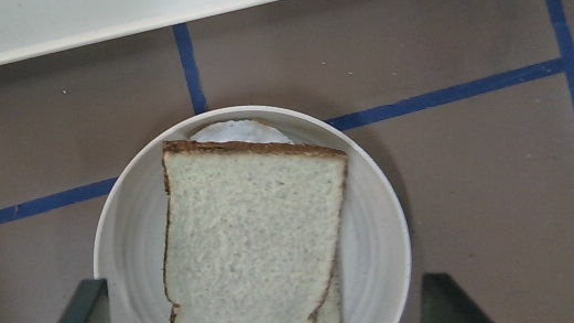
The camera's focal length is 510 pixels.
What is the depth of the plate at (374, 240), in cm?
32.2
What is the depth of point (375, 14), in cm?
34.3
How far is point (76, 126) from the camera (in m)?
0.35
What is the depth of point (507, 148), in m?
0.34
